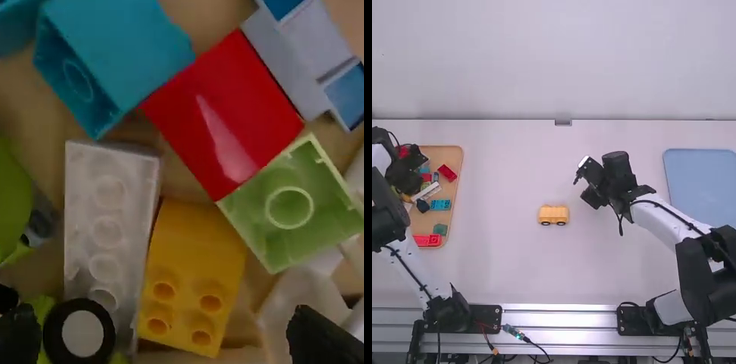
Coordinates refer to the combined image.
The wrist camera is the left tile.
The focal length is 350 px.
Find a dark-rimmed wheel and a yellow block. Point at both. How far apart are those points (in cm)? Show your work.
Dark-rimmed wheel: pixel (77, 337), depth ≈ 12.7 cm
Yellow block: pixel (193, 275), depth ≈ 11.8 cm
Difference across the image ≈ 4.9 cm
Depth difference = 12.7 − 11.8 = 0.9 cm
Straight-line distance = √(difference across the image² + depth difference²) = √(4.9² + 0.9²) = 5.0 cm
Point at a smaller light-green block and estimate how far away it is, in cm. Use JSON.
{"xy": [295, 202], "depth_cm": 10.0}
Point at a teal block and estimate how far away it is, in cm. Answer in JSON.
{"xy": [111, 51], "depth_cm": 8.8}
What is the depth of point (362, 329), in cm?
8.8
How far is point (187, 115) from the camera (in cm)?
8.9
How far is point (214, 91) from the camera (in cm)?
8.9
